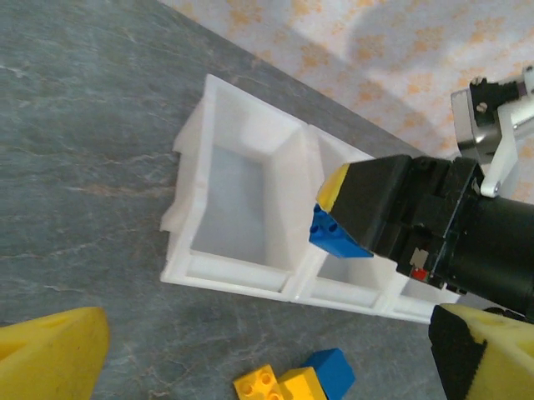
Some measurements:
Scanning the camera image from right to left, does the blue brick located at column 335, row 372 show up later than the gripper?
No

If the small blue lego located at column 329, row 237 switched sides relative to the gripper, would it end up on the camera's left?
Yes

